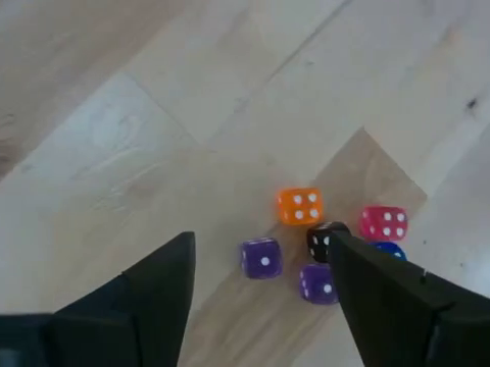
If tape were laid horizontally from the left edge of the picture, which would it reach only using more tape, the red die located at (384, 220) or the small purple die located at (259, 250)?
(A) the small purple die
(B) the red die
B
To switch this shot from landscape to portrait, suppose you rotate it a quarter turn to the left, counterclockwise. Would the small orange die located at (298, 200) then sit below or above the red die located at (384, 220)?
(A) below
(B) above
A
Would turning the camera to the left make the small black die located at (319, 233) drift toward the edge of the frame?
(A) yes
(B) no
A
